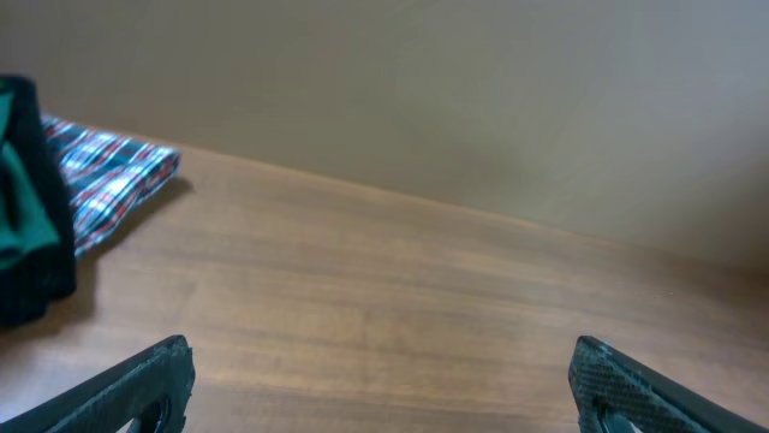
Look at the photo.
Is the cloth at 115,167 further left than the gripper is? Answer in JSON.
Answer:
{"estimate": true}
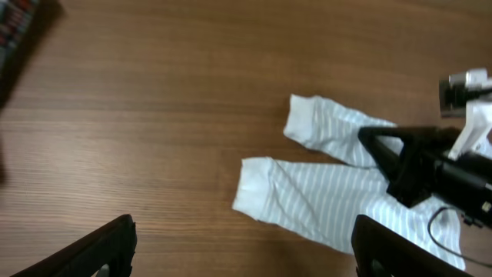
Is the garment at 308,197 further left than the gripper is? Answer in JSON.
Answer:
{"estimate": false}
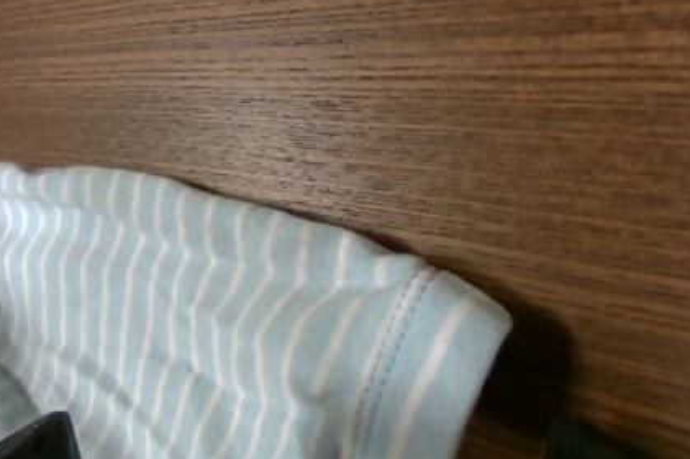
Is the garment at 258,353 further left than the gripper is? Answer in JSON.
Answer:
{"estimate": true}
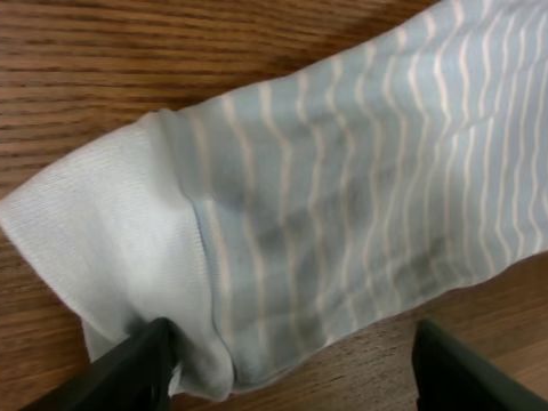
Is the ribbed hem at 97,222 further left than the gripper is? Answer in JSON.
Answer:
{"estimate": true}
